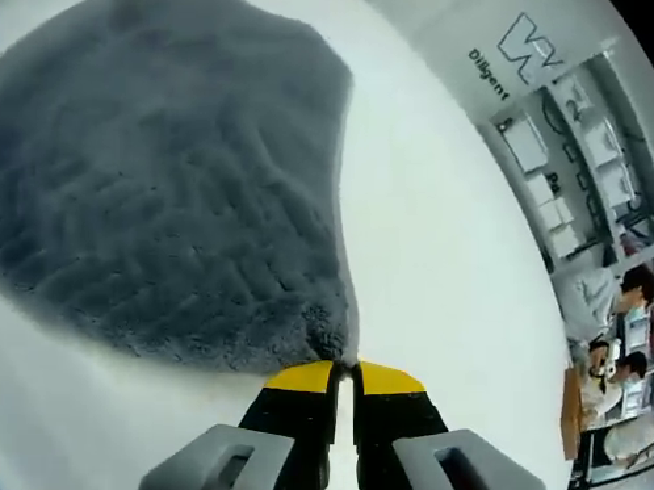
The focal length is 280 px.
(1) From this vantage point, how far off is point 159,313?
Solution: 9.6 cm, roughly.
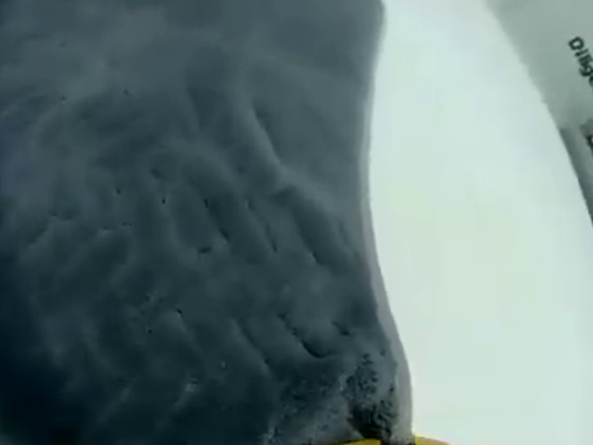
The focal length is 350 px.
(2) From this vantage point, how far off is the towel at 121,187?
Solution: 11.5 cm, roughly.
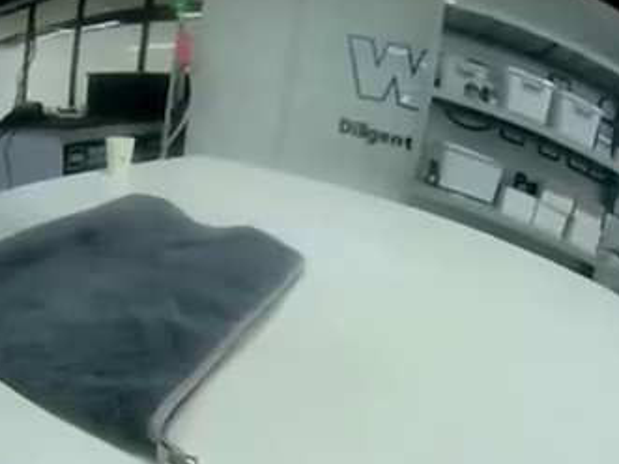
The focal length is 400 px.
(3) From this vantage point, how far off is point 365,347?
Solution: 36.1 cm, roughly.
